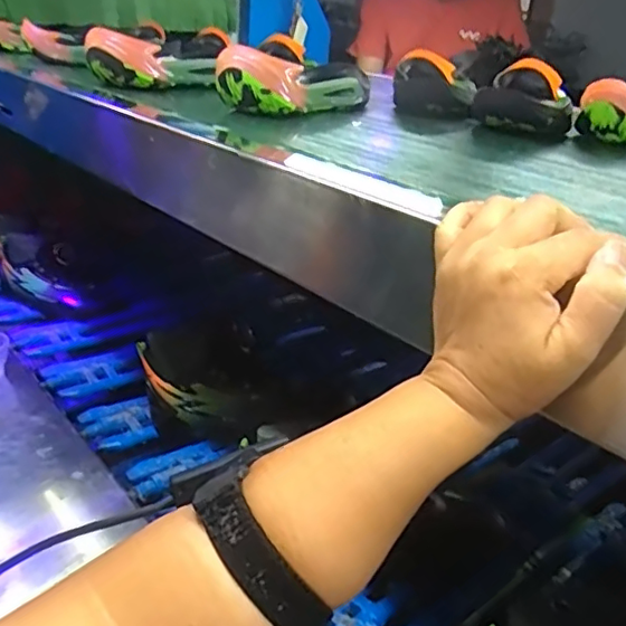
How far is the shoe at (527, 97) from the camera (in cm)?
75.5
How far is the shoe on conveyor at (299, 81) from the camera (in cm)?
70.7
